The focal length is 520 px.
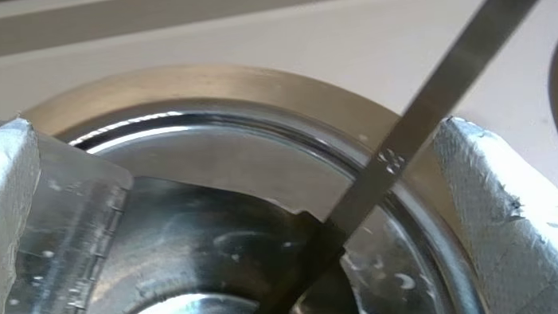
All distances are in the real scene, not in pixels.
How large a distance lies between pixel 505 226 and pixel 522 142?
20.6 centimetres

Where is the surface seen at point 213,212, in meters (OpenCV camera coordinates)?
(-0.033, 0.027, 0.252)

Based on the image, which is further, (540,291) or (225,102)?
(225,102)

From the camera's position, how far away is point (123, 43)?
0.33 metres

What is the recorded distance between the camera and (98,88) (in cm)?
29.0

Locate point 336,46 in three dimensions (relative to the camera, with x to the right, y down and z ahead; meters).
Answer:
(0.034, -0.070, 0.340)

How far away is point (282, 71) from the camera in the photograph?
312 mm

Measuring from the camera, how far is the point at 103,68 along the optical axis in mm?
312

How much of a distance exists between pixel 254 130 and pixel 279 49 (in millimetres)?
77

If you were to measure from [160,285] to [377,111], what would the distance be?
0.15 meters

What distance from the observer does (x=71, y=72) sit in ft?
1.01

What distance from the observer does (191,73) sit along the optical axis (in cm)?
30.5

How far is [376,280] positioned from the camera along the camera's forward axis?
240 millimetres

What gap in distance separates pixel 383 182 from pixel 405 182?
4.2 centimetres

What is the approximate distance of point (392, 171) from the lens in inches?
8.89

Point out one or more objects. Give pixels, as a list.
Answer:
- thin hook-tipped ladle handle (446, 86)

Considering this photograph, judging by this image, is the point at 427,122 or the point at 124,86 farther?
the point at 124,86
